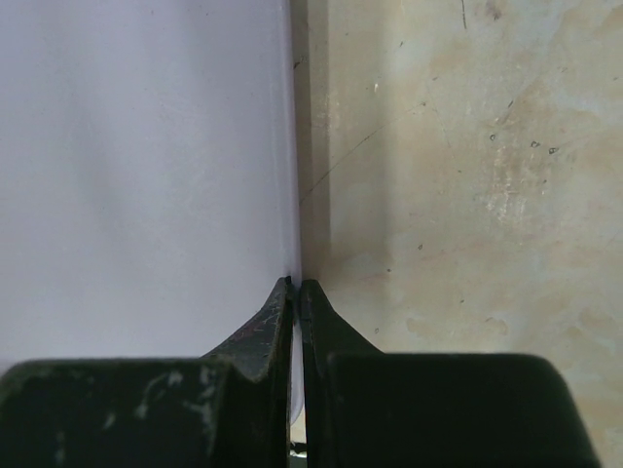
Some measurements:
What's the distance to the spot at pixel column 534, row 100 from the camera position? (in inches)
Approximately 4.4in.
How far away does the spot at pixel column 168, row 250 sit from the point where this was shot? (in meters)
Depth: 0.157m.
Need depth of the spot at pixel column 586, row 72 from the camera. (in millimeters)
The depth is 107mm.
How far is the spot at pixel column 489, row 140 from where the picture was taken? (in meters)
0.118m or so.
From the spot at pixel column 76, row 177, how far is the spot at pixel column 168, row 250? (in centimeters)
Roughly 4.7cm.
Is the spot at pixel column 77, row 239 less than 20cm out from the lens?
yes
